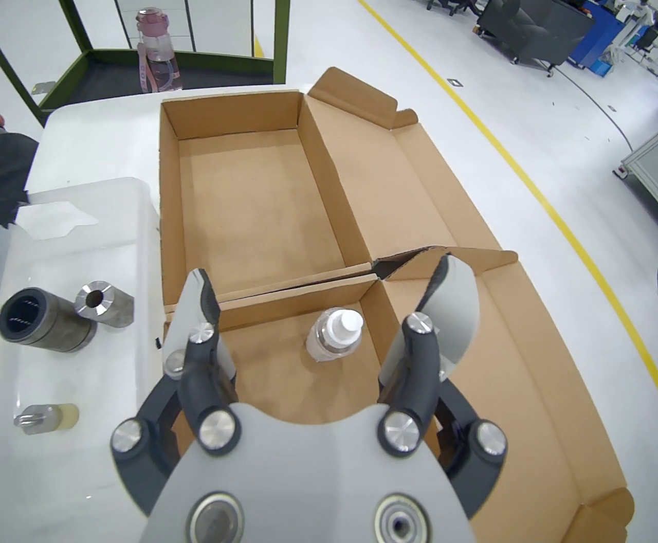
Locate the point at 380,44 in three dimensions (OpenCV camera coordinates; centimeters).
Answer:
(50.0, -187.2, 201.4)

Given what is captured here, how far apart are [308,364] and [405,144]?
0.44 meters

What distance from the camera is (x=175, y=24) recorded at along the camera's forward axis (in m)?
1.32

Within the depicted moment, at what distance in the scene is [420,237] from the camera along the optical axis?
0.34 metres

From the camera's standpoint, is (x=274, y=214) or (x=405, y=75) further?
(x=405, y=75)

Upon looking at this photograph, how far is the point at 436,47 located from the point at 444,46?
0.14 m

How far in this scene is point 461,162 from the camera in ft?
4.71

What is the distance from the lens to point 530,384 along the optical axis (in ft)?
0.98

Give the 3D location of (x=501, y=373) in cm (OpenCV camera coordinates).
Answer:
(21.4, 13.3, 28.0)

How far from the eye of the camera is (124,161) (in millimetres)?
370

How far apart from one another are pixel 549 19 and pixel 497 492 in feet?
11.95

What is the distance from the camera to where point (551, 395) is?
11.55 inches

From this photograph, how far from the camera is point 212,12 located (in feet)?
4.39

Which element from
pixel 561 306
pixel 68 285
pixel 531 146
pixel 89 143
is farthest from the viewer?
pixel 531 146

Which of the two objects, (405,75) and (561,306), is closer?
(561,306)

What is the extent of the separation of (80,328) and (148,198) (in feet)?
0.51

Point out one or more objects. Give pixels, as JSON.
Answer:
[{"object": "little clear bottle", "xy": [334, 334]}]

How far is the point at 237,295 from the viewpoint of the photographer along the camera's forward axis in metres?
0.23
